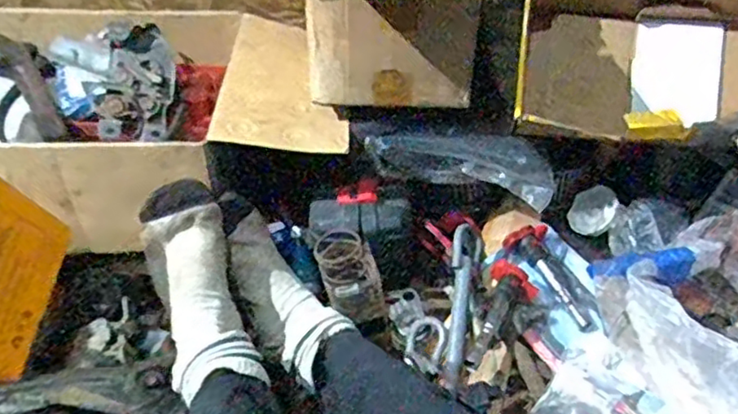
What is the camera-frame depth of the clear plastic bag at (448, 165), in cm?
85.6
